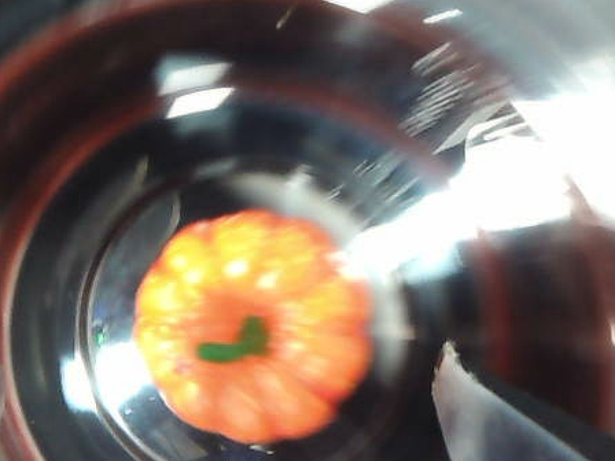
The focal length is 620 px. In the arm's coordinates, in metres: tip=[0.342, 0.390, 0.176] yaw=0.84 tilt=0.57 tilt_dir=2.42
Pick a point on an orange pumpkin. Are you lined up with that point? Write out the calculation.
Orange pumpkin: at (251, 327)
Going straight down, the gripper lands at: (220, 368)
Offset right in the image ≈ 0.009 m
Offset up in the image ≈ 0.012 m
Image right, in the arm's axes = (cos(yaw), sin(yaw)) = (cos(0.84), sin(0.84)) = (0.667, 0.745)
Image up, in the arm's axes = (-sin(yaw), cos(yaw)) = (-0.745, 0.667)
Move = offset right × image right + offset up × image up = 0.009 × (0.667, 0.745) + 0.012 × (-0.745, 0.667) = (-0.003, 0.015) m
Goal = tip + move = (0.342, 0.390) + (-0.003, 0.015) = (0.339, 0.405) m
Distance to move = √((-0.003)² + 0.015²) = 0.015 m
Lined up (within 0.02 m)? 0.015 < 0.02, so yes
